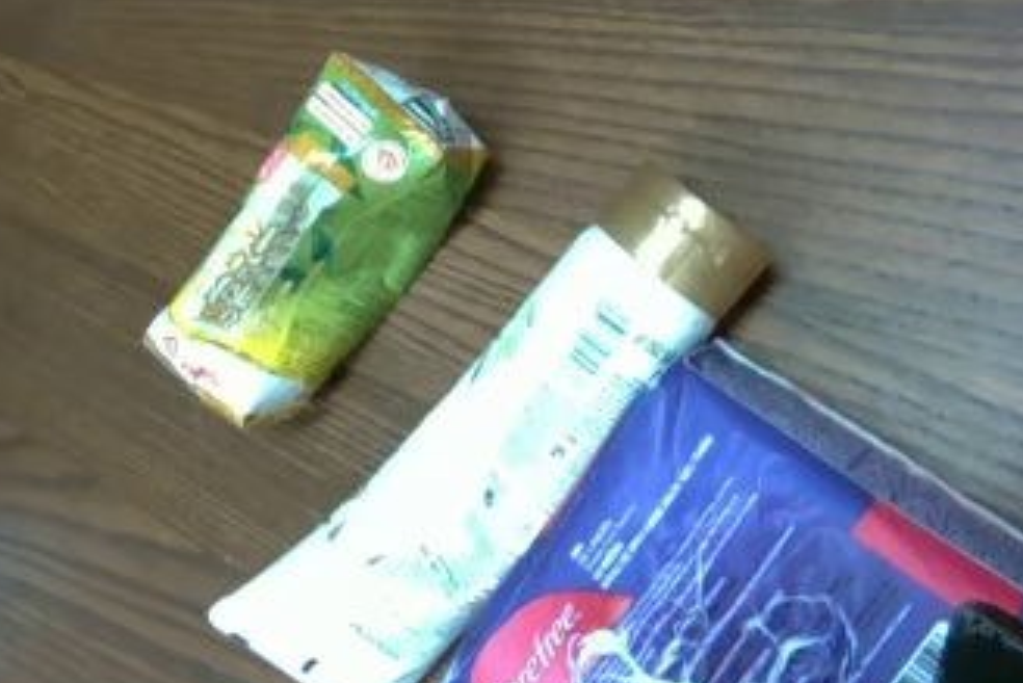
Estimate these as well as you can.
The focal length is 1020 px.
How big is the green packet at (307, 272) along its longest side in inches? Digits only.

5.2

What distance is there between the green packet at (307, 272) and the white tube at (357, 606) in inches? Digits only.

4.5

